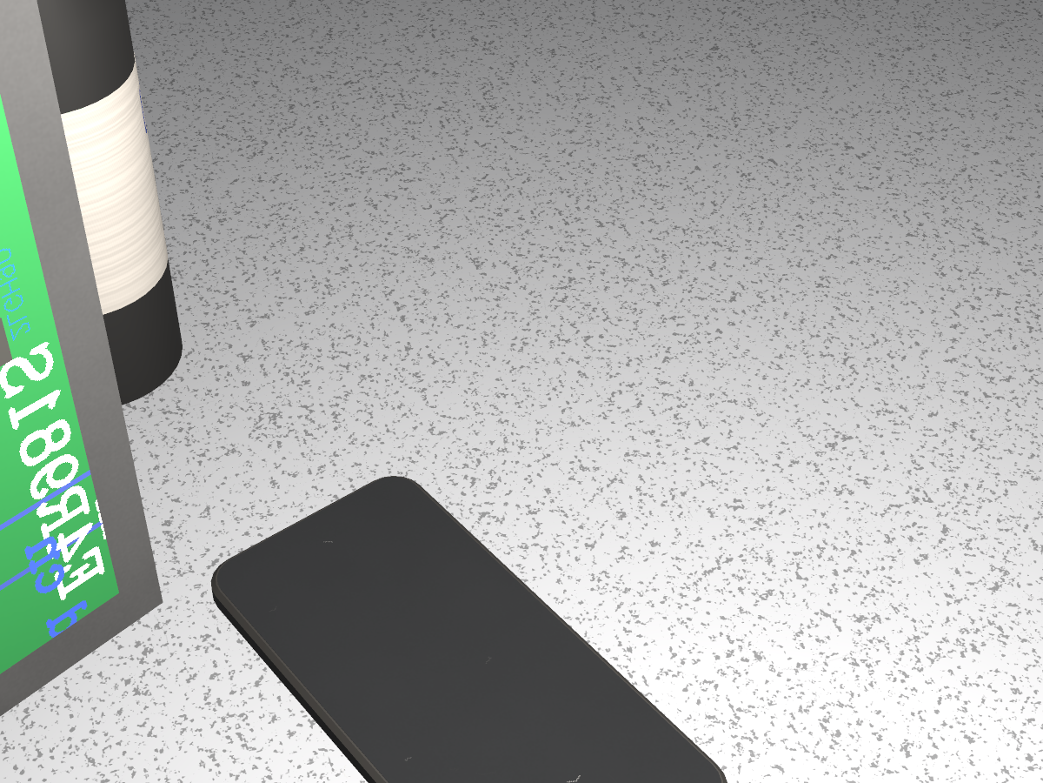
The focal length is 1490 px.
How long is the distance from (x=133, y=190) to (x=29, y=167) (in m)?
0.252

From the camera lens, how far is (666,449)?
50.3 cm

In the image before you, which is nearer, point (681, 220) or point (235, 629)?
point (235, 629)

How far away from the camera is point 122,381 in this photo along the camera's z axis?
50.6cm

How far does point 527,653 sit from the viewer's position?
0.427 m

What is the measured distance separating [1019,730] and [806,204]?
0.850 ft

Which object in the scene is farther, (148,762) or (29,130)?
(148,762)

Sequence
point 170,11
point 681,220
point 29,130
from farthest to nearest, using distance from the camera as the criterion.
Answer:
point 170,11, point 681,220, point 29,130

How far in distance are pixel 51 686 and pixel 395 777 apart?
0.347 ft

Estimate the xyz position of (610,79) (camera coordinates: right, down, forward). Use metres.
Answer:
(0.041, -0.143, 0.683)

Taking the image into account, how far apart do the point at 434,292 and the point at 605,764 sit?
0.723 ft

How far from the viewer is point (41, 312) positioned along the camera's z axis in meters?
0.238

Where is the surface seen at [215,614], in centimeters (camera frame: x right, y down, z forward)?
(-9.1, 6.7, 44.5)

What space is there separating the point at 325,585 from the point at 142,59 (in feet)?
1.122

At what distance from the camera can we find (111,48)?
43.8cm

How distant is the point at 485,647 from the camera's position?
1.404 ft

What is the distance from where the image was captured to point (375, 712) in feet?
1.346

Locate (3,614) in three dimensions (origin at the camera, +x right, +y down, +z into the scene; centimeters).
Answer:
(-9.2, 4.0, 26.5)

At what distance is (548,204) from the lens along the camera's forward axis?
23.94 inches

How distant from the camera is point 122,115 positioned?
45.3 centimetres

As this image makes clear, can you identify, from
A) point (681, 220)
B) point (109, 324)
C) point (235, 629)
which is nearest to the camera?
point (235, 629)

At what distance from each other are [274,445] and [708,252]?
0.633ft

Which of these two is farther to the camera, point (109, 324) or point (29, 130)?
point (109, 324)
